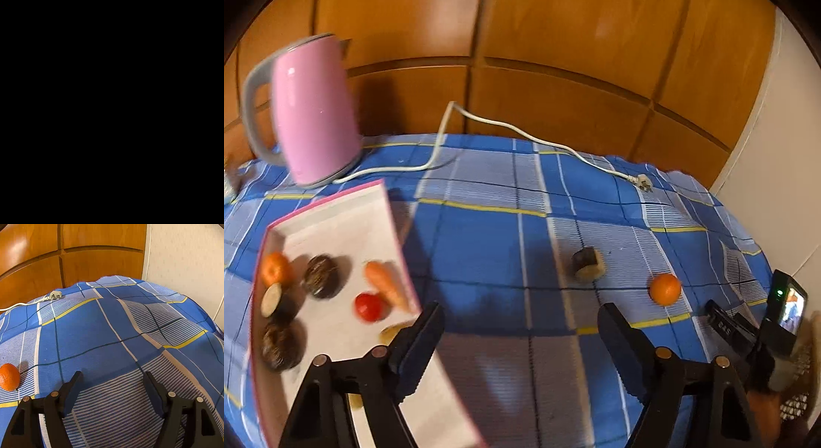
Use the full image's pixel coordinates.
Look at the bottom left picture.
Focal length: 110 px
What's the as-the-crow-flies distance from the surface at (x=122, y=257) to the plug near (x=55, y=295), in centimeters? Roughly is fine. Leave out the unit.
35
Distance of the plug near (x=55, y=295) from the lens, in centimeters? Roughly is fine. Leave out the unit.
26
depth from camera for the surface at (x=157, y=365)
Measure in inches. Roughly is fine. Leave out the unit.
5
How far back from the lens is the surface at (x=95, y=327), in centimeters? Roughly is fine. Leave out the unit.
18
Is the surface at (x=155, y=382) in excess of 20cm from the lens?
No
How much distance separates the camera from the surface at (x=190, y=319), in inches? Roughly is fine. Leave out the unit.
9
